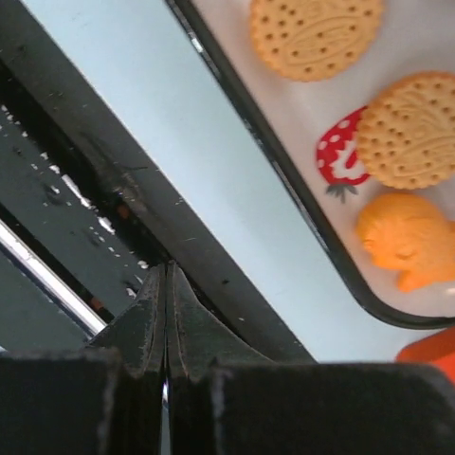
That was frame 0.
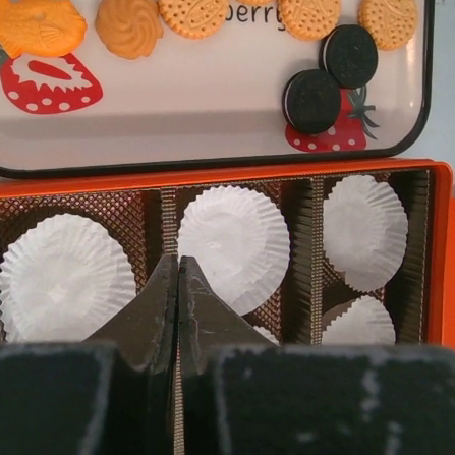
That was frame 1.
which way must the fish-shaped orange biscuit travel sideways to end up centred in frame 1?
right
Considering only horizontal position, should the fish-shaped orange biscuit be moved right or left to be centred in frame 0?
left
